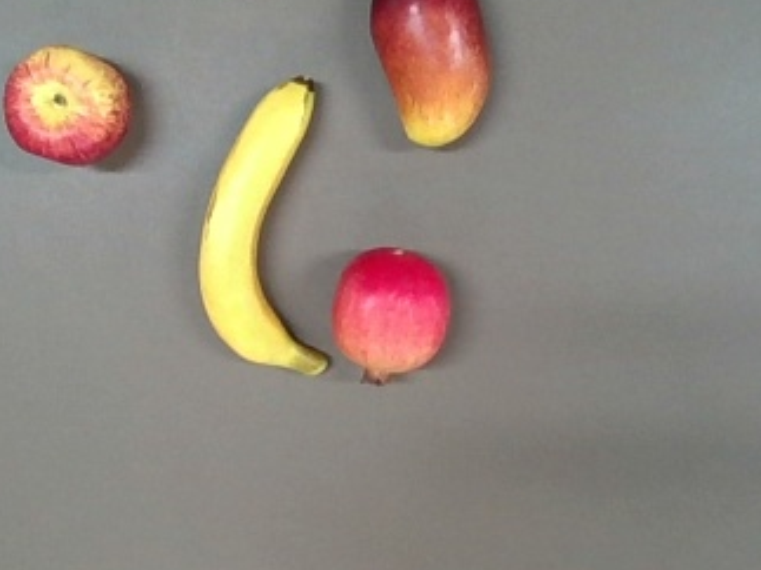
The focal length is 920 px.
If the image is cropped to the columns between its right edge and the banana's center, is the red fruit at (392, 309)'s center inside the crop? Yes
If someone said the red fruit at (392, 309) is to the right of the apple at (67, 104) in this photo, would they be wrong? No
Would a coin placed midway between the apple and the banana be on the right of the banana in the photo? No
If y counts upward from the bottom of the image, does max(y of the apple, y of the banana) equal the y of the apple? Yes
